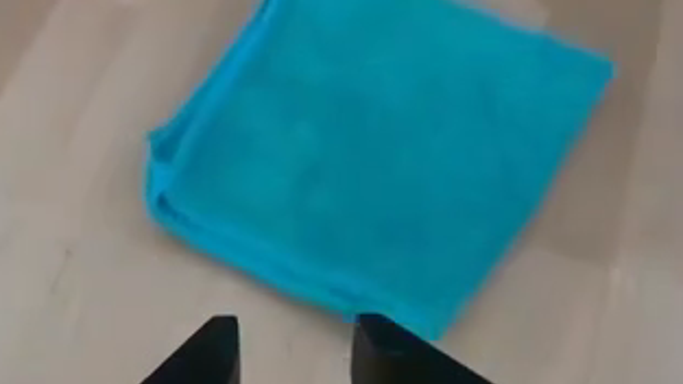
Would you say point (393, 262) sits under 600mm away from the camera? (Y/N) Y.
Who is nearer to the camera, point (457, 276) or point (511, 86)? point (457, 276)
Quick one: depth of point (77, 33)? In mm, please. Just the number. 347
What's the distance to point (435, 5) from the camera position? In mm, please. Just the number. 338
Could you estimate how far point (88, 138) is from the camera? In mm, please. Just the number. 317
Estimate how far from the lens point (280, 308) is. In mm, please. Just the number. 279
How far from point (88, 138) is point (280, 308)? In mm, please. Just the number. 123
